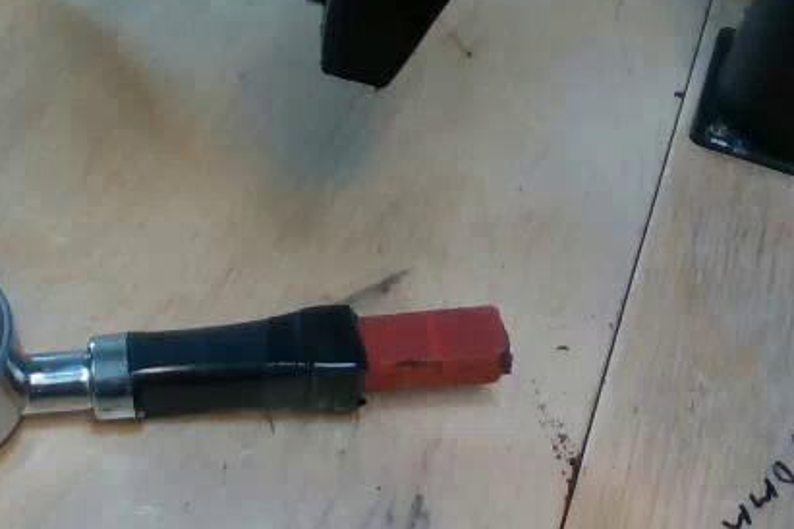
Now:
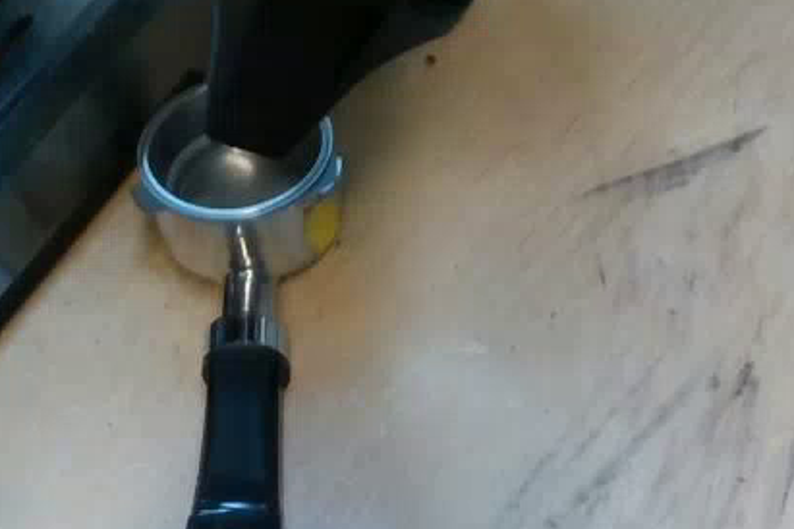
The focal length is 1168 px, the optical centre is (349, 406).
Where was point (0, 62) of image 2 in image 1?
out of view
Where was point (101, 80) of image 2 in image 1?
out of view
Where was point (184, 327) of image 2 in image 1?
out of view
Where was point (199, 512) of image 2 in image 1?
out of view
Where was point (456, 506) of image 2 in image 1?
out of view
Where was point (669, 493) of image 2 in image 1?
out of view
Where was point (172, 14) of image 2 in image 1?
out of view
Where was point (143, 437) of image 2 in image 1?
out of view
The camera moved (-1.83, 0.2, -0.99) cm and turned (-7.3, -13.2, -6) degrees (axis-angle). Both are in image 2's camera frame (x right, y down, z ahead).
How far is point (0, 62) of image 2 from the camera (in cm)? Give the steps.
In image 1: out of view, so can't triangulate
Estimated depth ≈ 34.5 cm
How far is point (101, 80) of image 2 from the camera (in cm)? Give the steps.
In image 1: out of view, so can't triangulate
Estimated depth ≈ 35.3 cm
